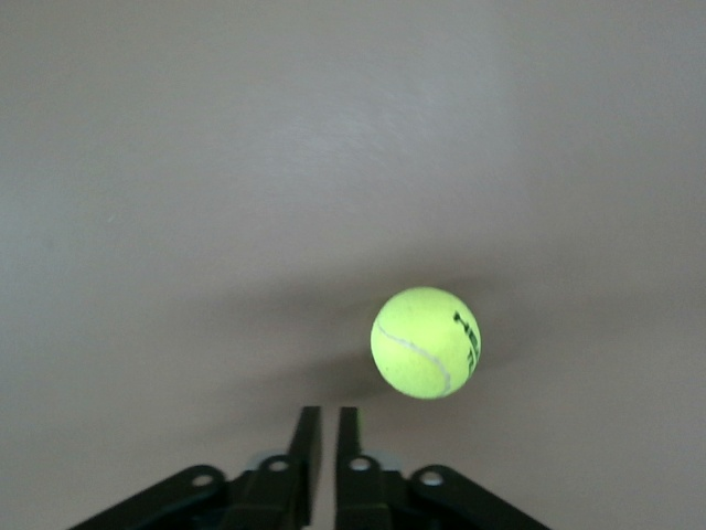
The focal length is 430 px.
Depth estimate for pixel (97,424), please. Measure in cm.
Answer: Approximately 30.3 cm.
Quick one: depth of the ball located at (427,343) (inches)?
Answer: Approximately 9.5 in.
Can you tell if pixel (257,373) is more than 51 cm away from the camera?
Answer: No.
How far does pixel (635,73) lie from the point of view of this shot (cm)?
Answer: Approximately 26.3 cm.
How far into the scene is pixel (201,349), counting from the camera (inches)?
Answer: Approximately 11.6 in.
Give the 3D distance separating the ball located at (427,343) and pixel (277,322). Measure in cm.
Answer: Approximately 10.6 cm.
